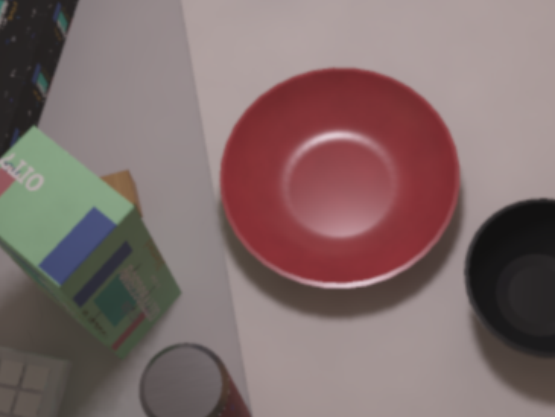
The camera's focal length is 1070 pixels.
The picture puts the spot at column 12, row 391 at a depth of 74.9 cm.
From the viewpoint of this photo, the can located at column 196, row 404 is 61.6 cm away.
The camera sees the bowl located at column 339, row 177 at a depth of 80.0 cm.
